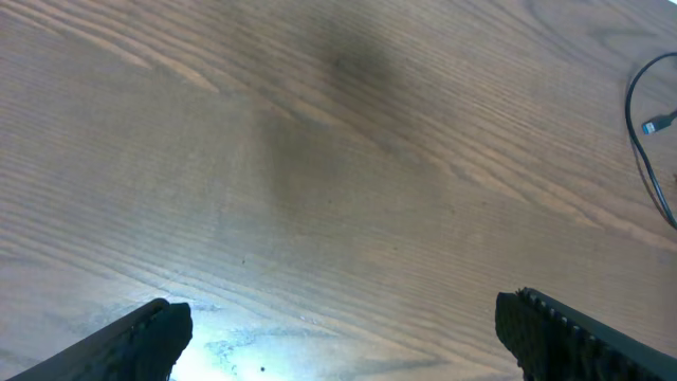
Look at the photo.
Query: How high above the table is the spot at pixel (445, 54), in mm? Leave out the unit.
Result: 0
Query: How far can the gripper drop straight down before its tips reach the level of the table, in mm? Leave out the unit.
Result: 222
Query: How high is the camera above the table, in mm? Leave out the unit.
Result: 319
